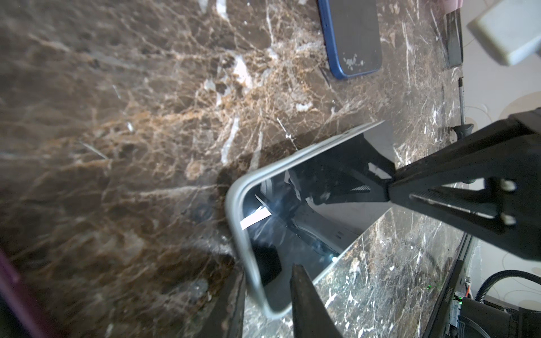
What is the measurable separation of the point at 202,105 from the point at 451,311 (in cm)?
44.9

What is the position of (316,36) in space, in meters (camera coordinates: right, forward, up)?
(0.034, 0.132, 0.087)

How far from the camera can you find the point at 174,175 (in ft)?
0.266

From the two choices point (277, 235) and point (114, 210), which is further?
point (277, 235)

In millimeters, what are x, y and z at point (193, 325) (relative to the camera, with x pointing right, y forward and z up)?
(-34, 86, -66)

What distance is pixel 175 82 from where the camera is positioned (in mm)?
81

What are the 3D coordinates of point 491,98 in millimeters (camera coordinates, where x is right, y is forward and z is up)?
(483, 409, 143)

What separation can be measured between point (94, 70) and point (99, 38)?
0.011 meters

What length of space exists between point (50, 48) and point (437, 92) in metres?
0.410

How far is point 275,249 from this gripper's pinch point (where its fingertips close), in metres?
0.014

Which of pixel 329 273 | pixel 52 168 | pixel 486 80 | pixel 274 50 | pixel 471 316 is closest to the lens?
pixel 52 168

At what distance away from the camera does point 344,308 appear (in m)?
0.153

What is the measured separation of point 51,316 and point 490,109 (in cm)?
68.0

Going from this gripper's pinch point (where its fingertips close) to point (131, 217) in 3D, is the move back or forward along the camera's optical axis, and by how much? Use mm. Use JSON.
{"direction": "back", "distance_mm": 22}

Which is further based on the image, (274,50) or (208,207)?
(274,50)

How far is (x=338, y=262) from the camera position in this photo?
0.486ft

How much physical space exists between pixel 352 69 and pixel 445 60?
0.989ft

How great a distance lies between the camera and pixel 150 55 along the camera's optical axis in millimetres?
76

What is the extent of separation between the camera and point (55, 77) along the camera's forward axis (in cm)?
6.1

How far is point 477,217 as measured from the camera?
13.0cm

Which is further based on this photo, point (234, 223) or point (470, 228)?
point (470, 228)

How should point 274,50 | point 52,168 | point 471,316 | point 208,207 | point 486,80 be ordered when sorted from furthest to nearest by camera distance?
point 486,80 > point 471,316 > point 274,50 > point 208,207 > point 52,168

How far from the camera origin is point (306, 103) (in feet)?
0.416

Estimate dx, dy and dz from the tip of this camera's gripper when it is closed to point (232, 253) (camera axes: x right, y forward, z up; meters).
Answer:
(-0.017, 0.002, 0.011)

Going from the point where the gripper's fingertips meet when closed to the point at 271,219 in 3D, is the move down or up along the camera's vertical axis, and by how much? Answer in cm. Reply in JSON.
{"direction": "up", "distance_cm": 2.7}

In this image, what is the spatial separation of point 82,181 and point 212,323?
0.204 feet

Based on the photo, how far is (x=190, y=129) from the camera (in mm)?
84
